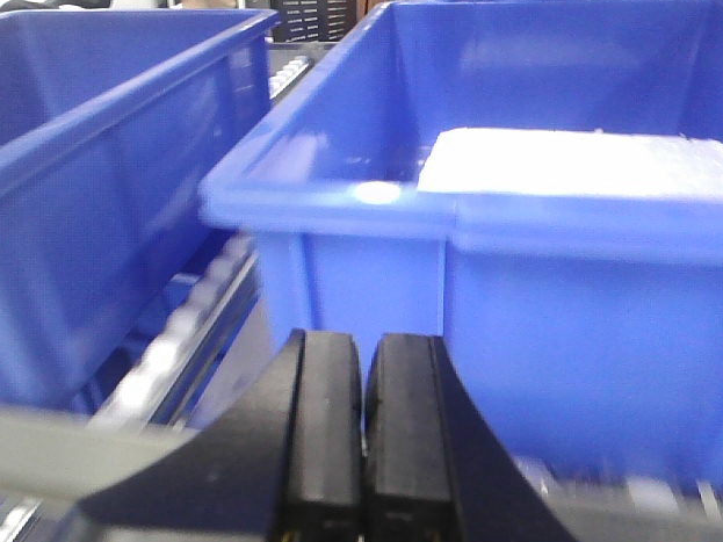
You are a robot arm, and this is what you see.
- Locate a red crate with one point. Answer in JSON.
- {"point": null}
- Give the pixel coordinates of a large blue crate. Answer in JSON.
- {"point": [514, 284]}
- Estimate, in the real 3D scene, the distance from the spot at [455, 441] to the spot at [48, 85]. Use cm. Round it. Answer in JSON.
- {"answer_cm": 76}
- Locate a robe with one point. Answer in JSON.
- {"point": null}
